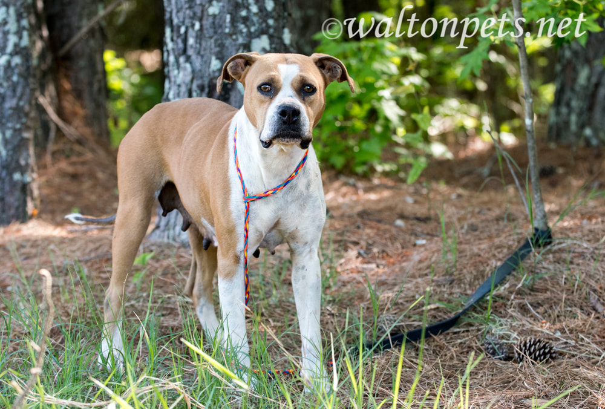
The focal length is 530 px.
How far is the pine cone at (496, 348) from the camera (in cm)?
303.7
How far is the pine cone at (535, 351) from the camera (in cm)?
292.2
